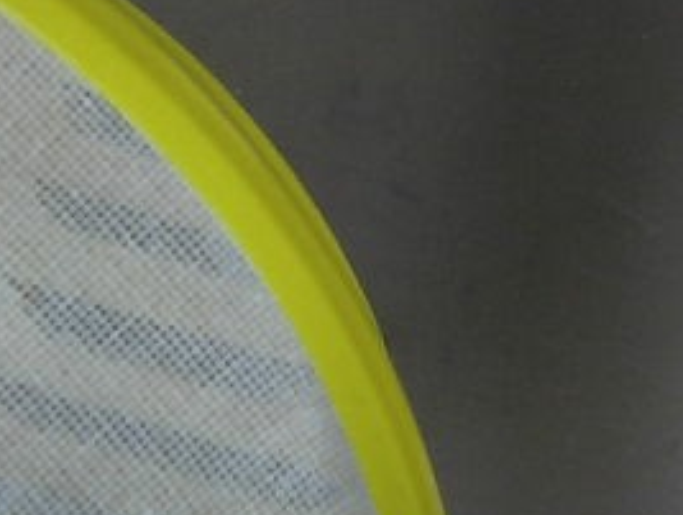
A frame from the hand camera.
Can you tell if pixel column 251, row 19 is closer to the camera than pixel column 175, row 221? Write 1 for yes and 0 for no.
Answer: 0
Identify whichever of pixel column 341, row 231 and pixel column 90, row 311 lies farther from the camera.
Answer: pixel column 341, row 231
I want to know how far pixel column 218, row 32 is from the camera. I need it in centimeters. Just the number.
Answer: 36.4
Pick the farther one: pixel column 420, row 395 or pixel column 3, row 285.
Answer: pixel column 420, row 395
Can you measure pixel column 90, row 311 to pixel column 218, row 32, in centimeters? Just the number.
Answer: 22.0
